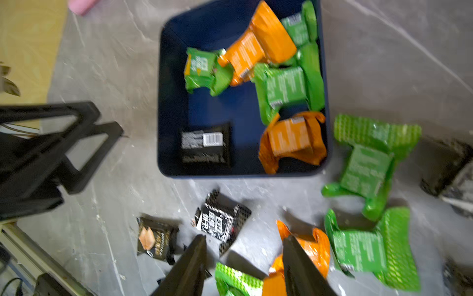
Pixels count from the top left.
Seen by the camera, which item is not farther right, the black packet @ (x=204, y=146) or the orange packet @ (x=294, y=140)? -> the black packet
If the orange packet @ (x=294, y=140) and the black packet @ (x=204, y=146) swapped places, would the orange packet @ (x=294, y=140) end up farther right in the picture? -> no
